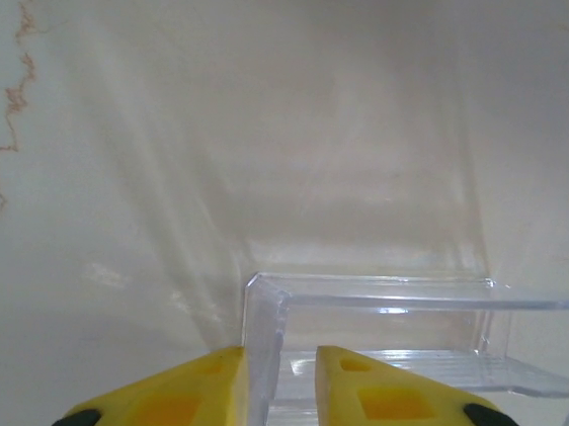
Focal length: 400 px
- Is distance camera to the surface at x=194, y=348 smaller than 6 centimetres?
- No
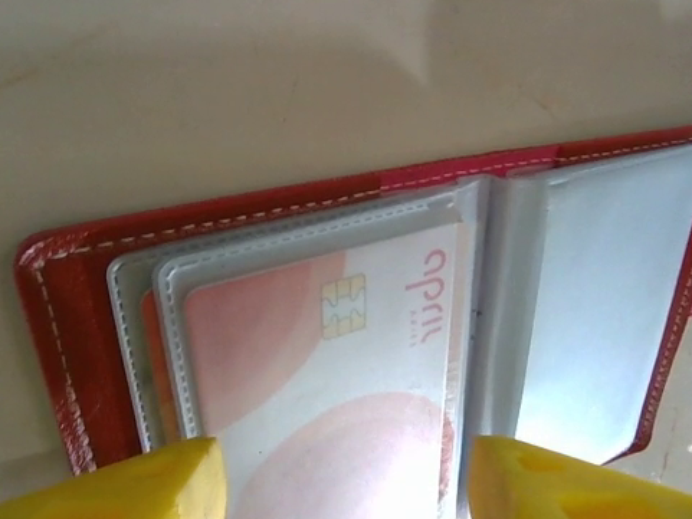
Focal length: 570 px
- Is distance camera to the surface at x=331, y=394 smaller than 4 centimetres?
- No
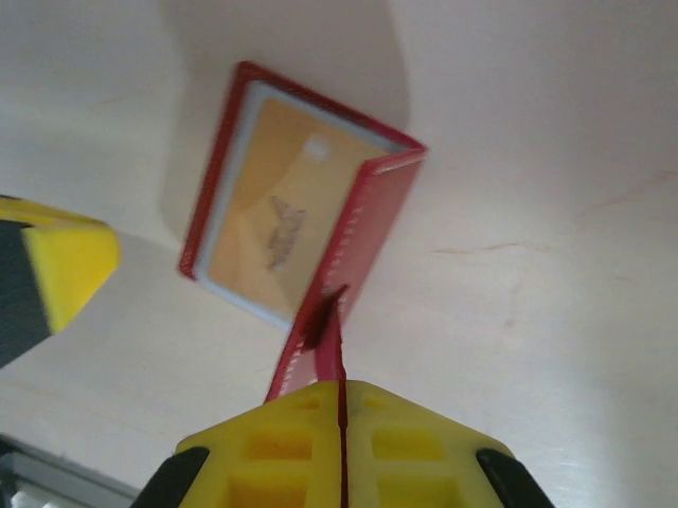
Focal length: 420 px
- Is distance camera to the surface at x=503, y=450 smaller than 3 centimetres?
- No
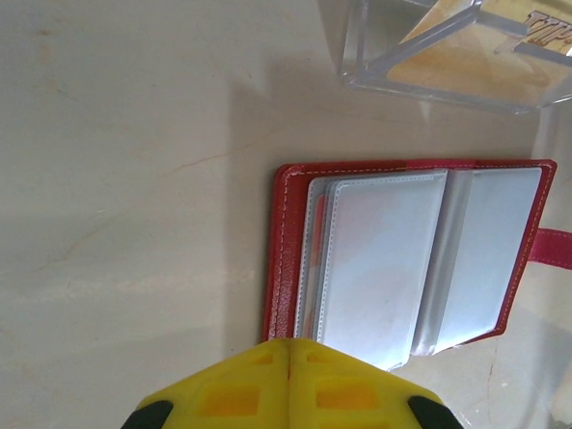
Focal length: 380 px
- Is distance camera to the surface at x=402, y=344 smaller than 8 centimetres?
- No
